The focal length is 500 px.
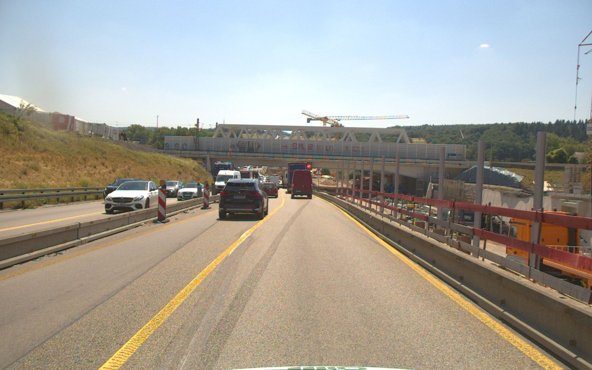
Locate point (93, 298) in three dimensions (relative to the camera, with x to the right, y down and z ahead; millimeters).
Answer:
(-2654, 1418, 6369)

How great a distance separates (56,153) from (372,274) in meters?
44.4

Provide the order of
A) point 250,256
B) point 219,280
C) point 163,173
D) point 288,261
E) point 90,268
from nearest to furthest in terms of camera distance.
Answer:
1. point 219,280
2. point 90,268
3. point 288,261
4. point 250,256
5. point 163,173

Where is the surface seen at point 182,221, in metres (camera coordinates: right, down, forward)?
(-4.45, 1.40, 18.69)

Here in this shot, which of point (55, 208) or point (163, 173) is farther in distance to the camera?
point (163, 173)

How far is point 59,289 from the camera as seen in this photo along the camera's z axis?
692 cm

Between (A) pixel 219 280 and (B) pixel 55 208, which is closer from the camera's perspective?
(A) pixel 219 280

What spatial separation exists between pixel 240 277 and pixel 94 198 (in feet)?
102

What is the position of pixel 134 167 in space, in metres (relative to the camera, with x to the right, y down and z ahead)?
(-20.47, -1.68, 61.23)

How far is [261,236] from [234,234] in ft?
2.71

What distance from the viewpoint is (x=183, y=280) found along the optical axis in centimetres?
761

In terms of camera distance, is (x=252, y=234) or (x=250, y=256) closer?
(x=250, y=256)

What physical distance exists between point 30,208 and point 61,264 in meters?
19.3

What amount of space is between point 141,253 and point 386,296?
18.6 feet

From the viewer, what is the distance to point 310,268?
885cm

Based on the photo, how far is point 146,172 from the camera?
6368 cm

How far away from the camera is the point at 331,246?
39.2 ft

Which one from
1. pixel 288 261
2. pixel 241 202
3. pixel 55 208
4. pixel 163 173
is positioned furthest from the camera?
pixel 163 173

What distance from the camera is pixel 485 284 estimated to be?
260 inches

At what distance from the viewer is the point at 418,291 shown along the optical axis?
7.16 metres

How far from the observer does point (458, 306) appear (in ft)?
20.9

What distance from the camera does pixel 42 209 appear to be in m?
24.4

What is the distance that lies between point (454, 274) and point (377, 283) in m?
1.23
